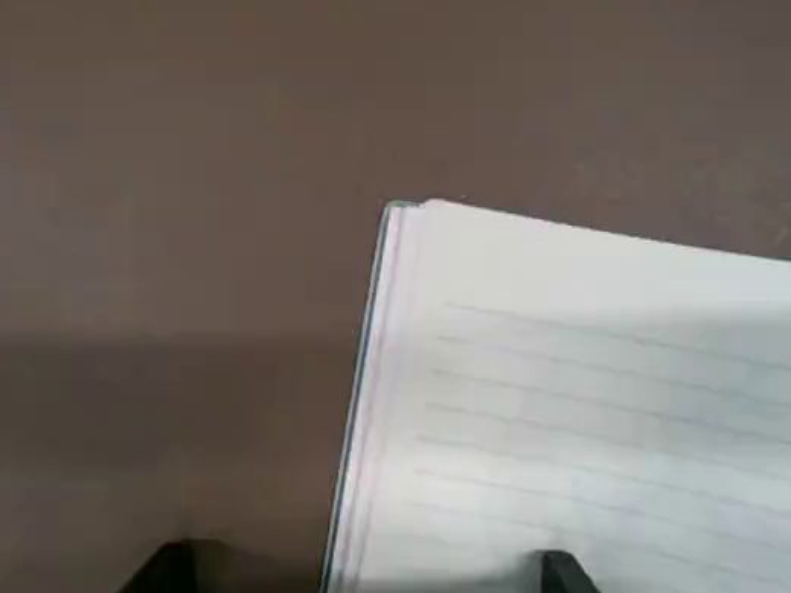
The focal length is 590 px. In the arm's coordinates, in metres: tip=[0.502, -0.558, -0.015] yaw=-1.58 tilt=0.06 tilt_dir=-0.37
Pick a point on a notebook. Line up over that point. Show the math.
Notebook: pixel (656, 410)
Going straight down, the gripper lands at: (372, 553)
Offset right in the picture ≈ 0.067 m
Offset up in the picture ≈ 0.041 m
Picture right, in the arm's axes = (cos(yaw), sin(yaw)) = (cos(-1.58), sin(-1.58)) = (-0.009, -1.000)
Picture up, in the arm's axes = (-sin(yaw), cos(yaw)) = (1.000, -0.009)
Move = offset right · picture right + offset up · picture up = 0.067 · (-0.009, -1.000) + 0.041 · (1.000, -0.009) = (0.040, -0.067) m
Goal = tip + move = (0.502, -0.558) + (0.040, -0.067) = (0.542, -0.625) m
Length of the move = √(0.040² + (-0.067)²) = 0.078 m
Lined up before the move (within 0.02 m)? 0.078 ≥ 0.02, so no
